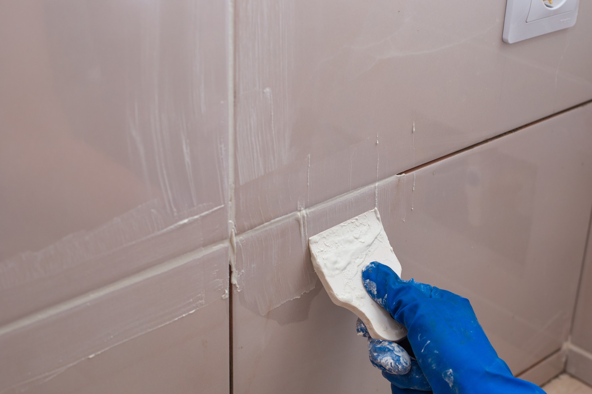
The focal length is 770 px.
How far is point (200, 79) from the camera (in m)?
0.524
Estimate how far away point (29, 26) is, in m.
0.470
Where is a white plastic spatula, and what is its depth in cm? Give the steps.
Location: (347, 268)
Opposite edges: (341, 223), (382, 339)
Size in the image = √((382 - 341)² + (339 - 223)²) = 123 px
Actual size ≈ 10.0 cm
Distance from the camera = focal length · actual size / size in the image = 770 · 10.0 / 123 = 62.6 cm
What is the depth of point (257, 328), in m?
0.612
